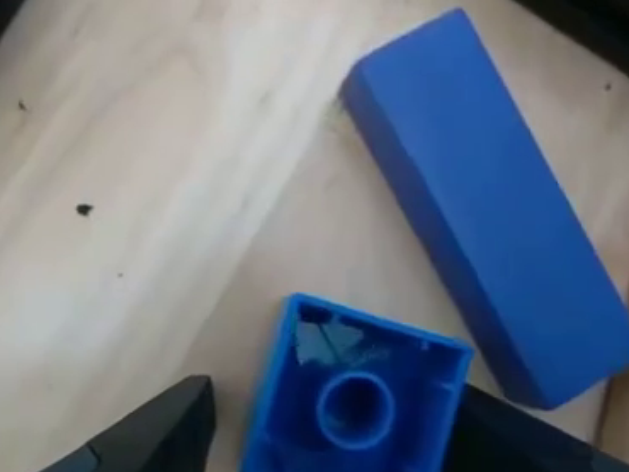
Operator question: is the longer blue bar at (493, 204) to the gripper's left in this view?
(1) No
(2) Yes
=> (1) No
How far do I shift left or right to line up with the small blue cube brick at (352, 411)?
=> 0.4 centimetres right
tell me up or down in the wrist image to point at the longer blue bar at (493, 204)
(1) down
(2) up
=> (2) up
